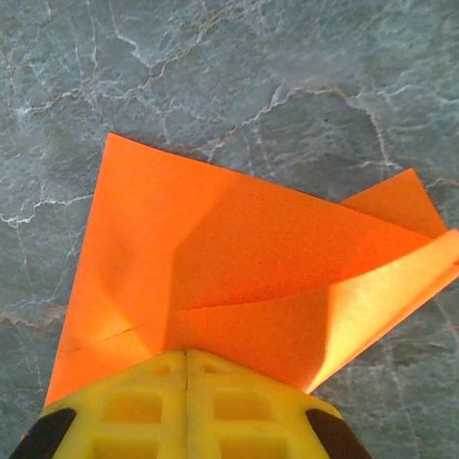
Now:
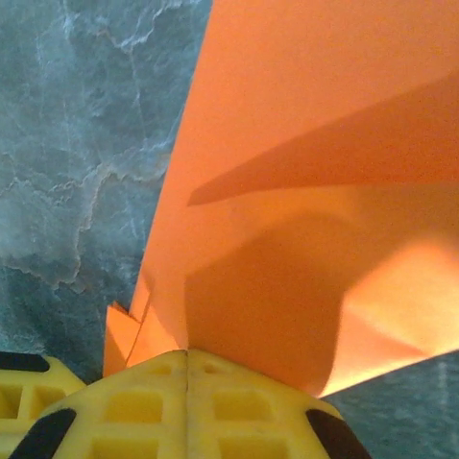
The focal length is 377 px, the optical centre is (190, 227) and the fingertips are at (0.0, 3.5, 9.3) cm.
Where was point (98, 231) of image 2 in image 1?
out of view
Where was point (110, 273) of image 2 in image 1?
[8, 403]
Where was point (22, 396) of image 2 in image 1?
out of view
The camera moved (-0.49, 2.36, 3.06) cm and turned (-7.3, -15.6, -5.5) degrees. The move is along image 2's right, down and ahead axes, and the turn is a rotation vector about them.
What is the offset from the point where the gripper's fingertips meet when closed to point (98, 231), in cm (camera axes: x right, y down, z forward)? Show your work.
Same point in image 1: out of view, so can't triangulate
Depth by eye ≈ 11.2 cm
Right of the camera = (x - centre x) · depth / focal length = (98 - 190) · 11.2 / 377 = -2.7 cm
Down from the camera = (y - centre y) · depth / focal length = (231 - 227) · 11.2 / 377 = 0.1 cm
From the fingertips = (right, down, depth) - fingertips = (-2.7, 0.1, 11.2) - (0.0, 3.5, 9.3) = (-2.7, -3.4, 1.9) cm
Between the fingers? no
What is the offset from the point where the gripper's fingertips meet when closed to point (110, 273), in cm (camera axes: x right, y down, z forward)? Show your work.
Same point in image 1: (8, 403)
Lens distortion: small
With the camera's turn undone = (8, 403) rotated by (7.3, 15.6, 5.5) degrees = (116, 324)
Disparity in y = 324 - 273 = 51 px
Pixels from centre = 324 - 227 = 97 px
Depth = (focal length · move down - pixels from centre · move ahead) / disparity = (377 · 2.36 - 97 · 3.06) / 51 = (889.72 - 296.82) / 51 = 592.9 / 51 = 11.6 cm
Right of the camera = (x - centre x) · depth / focal length = (110 - 190) · 11.6 / 377 = -2.5 cm
Down from the camera = (y - centre y) · depth / focal length = (273 - 227) · 11.6 / 377 = 1.4 cm
From the fingertips = (right, down, depth) - fingertips = (-2.5, 1.4, 11.6) - (0.0, 3.5, 9.3) = (-2.5, -2.1, 2.3) cm
Between the fingers? no
